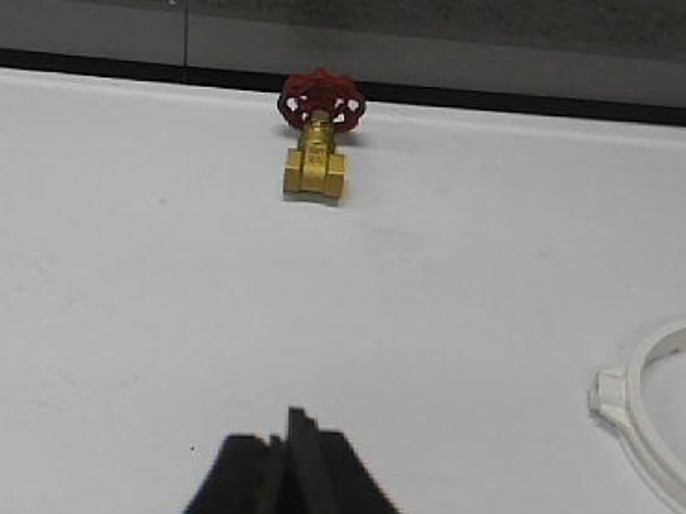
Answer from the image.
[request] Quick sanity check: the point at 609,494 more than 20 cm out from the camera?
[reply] yes
